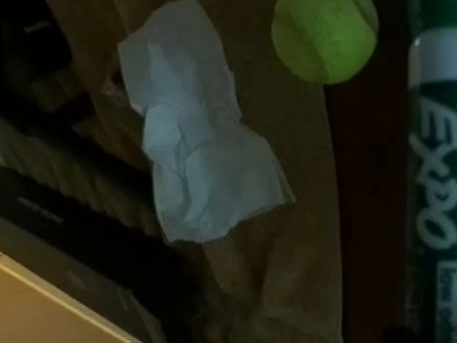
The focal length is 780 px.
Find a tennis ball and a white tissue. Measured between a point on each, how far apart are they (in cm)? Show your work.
Tennis ball: at (323, 10), depth ≈ 42.7 cm
White tissue: at (219, 179), depth ≈ 58.4 cm
Gap in the image plane ≈ 10.7 cm
Depth gap = 58.4 - 42.7 = 15.7 cm
Total distance = sqrt(gap in the image plane^2 + depth gap^2) = sqrt(10.7^2 + 15.7^2) = 19.0 cm
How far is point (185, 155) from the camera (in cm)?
58.0
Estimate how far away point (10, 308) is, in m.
3.465
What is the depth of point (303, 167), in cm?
57.6
